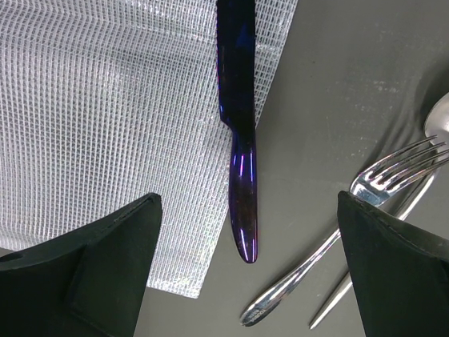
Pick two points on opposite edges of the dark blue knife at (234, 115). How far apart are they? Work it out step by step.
Physical size ≈ 1.9 cm
Edge pixels: (220, 115), (254, 115)
Size in the image = 254 − 220 = 34 px
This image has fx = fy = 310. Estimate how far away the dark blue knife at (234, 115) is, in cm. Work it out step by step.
Distance from the camera = focal length × physical size / size in the image = 310 × 1.9 / 34 = 17.3 cm
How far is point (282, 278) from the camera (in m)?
0.223
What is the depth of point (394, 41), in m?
0.155
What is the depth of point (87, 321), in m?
0.083
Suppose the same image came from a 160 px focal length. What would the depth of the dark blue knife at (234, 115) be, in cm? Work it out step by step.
Distance from the camera = focal length × physical size / size in the image = 160 × 1.9 / 34 = 8.9 cm
